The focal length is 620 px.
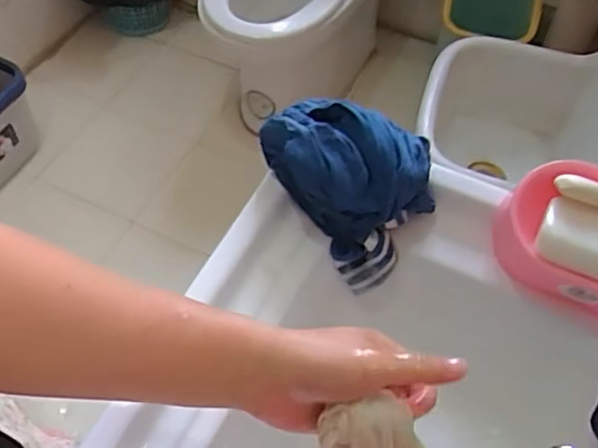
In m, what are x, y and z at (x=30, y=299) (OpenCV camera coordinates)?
(-0.137, 0.038, 0.315)

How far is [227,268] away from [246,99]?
1191mm

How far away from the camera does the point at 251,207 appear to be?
0.574 meters

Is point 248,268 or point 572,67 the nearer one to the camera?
point 248,268

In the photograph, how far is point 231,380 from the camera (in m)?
0.353

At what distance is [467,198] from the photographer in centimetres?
58.7

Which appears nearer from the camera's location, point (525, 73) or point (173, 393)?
point (173, 393)

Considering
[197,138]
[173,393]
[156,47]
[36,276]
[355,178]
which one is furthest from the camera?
[156,47]

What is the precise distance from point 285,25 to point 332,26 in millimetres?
366

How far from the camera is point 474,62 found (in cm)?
134.9

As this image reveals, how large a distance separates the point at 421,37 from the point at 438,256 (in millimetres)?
1459

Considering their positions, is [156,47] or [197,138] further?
[156,47]

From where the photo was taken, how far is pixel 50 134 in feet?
5.795

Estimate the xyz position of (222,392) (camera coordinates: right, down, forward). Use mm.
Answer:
(-45, 98, 358)

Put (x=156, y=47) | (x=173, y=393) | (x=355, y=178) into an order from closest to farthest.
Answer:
1. (x=173, y=393)
2. (x=355, y=178)
3. (x=156, y=47)

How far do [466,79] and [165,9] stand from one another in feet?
3.502

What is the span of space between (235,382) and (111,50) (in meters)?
1.777

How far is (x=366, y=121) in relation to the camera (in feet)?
1.777

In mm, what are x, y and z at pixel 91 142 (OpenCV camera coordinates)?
(-595, -234, 1770)

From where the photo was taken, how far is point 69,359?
33.0 centimetres

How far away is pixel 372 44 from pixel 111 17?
839 millimetres

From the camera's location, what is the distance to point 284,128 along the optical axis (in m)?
0.550

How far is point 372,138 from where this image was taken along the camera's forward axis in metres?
0.535
